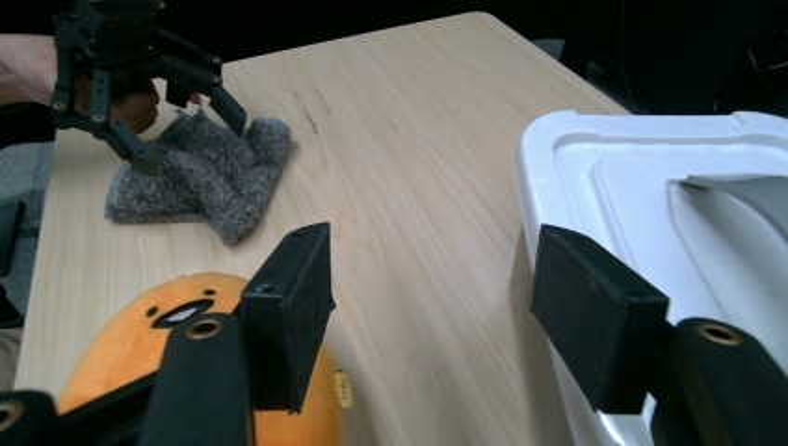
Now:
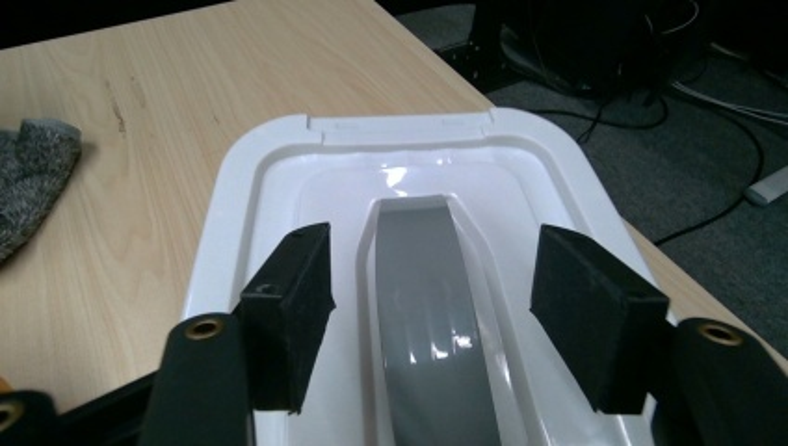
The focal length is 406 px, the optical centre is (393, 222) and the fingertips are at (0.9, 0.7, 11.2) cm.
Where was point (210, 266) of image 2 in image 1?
[551, 217]
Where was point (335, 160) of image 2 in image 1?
[610, 148]
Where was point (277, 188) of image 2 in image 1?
[568, 167]
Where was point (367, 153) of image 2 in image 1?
[633, 144]
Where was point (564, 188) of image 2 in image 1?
out of view
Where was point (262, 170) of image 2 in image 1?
[554, 152]
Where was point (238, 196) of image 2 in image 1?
[548, 168]
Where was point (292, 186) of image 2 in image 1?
[581, 167]
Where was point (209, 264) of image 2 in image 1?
[549, 216]
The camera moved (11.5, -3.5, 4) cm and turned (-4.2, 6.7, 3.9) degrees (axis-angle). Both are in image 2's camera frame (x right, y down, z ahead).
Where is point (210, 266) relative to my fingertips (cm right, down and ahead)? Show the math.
In image 1: (551, 217)
Lens distortion: small
With the camera's turn undone = (551, 217) rotated by (4.2, -6.7, -3.9) degrees = (497, 179)
Shift in x = 497 − 210 = 287 px
Pixels from centre = 497 − 393 = 104 px
Depth = (focal length × move right − pixels from centre × move ahead) ÷ shift = (406 × 11.5 − 104 × 4) ÷ 287 = (4669 − 416) ÷ 287 = 4253 ÷ 287 = 14.8 cm
Right of the camera = (x − centre x) × depth ÷ focal length = (210 − 393) × 14.8 ÷ 406 = -6.7 cm
Down from the camera = (y − centre y) × depth ÷ focal length = (266 − 222) × 14.8 ÷ 406 = 1.6 cm
From the fingertips = (right, down, depth) − fingertips = (-6.7, 1.6, 14.8) − (0.9, 0.7, 11.2) = (-7.6, 0.9, 3.6) cm
Between the fingers? no
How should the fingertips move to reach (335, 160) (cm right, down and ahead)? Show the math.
In image 1: (610, 148)
Lens distortion: small
With the camera's turn undone = (610, 148) rotated by (4.2, -6.7, -3.9) degrees = (549, 109)
Shift in x = 549 − 335 = 214 px
Pixels from centre = 549 − 393 = 156 px
Depth = (focal length × move right − pixels from centre × move ahead) ÷ shift = (406 × 11.5 − 156 × 4) ÷ 214 = (4669 − 624) ÷ 214 = 4045 ÷ 214 = 18.9 cm
Right of the camera = (x − centre x) × depth ÷ focal length = (335 − 393) × 18.9 ÷ 406 = -2.7 cm
Down from the camera = (y − centre y) × depth ÷ focal length = (160 − 222) × 18.9 ÷ 406 = -2.9 cm
From the fingertips = (right, down, depth) − fingertips = (-2.7, -2.9, 18.9) − (0.9, 0.7, 11.2) = (-3.6, -3.6, 7.7) cm
Between the fingers? no
